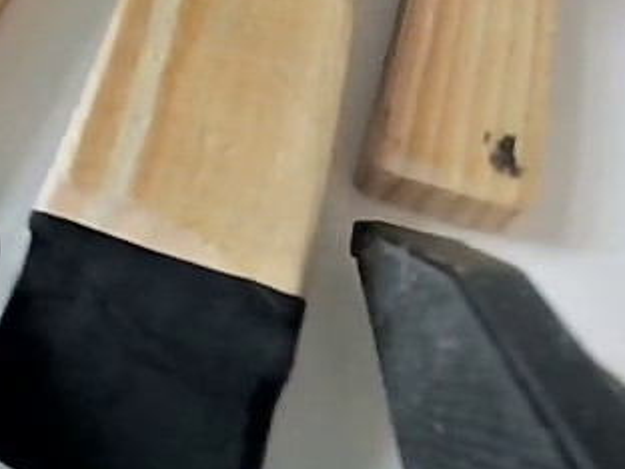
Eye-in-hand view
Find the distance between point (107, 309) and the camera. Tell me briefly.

In camera coordinates, point (107, 309) has a depth of 0.079 metres.

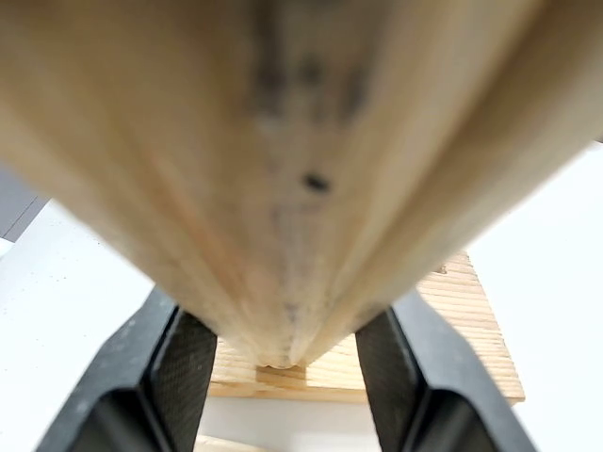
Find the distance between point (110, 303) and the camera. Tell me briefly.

In camera coordinates, point (110, 303) has a depth of 0.202 metres.

